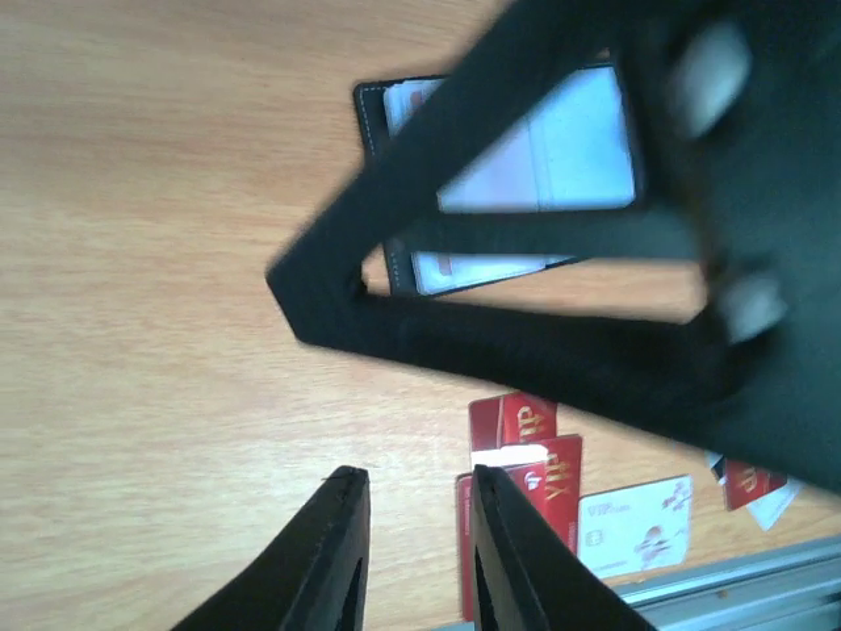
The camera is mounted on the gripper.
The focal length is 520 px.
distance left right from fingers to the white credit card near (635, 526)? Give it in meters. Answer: Right 0.134 m.
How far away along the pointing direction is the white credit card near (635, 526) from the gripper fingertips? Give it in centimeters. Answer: 15.9 cm.
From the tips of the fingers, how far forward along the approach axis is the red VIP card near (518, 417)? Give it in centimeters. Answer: 15.9 cm.
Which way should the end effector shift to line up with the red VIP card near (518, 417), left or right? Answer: Right.
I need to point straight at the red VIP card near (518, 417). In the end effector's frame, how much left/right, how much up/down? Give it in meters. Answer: Right 0.053 m and down 0.104 m.
